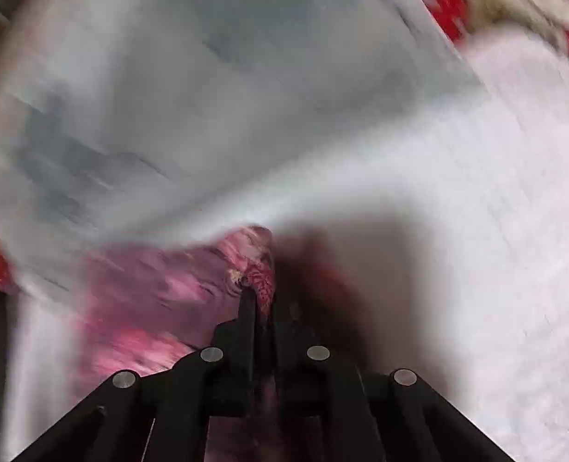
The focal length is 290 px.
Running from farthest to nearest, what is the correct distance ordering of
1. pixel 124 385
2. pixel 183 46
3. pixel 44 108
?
pixel 44 108 > pixel 183 46 > pixel 124 385

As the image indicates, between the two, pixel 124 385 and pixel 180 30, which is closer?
pixel 124 385

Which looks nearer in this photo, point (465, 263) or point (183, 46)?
point (465, 263)

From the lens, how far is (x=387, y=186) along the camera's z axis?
0.164m

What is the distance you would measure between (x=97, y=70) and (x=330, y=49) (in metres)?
0.159

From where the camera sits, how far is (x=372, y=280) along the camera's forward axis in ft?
0.463

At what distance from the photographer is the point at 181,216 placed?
221mm

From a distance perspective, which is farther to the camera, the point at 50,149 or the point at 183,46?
the point at 50,149

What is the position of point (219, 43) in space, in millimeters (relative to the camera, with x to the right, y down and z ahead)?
(-36, -111, 139)

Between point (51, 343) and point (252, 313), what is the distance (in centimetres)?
41.5

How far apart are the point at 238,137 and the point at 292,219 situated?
0.065 metres

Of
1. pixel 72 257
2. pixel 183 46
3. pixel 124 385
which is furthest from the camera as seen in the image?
pixel 72 257

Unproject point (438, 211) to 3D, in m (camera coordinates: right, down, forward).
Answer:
(0.084, -0.010, 0.139)

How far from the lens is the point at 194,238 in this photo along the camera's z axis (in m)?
0.229

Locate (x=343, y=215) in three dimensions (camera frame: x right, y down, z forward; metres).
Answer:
(0.036, -0.009, 0.171)

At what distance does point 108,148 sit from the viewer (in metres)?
0.180

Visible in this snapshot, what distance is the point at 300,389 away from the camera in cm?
7.1

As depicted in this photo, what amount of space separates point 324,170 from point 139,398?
0.581ft

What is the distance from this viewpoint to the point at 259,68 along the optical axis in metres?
0.149

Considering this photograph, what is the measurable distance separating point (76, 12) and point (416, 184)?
274 mm

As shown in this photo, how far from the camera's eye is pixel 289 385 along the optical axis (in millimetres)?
73

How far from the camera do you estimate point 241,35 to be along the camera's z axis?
0.136 metres
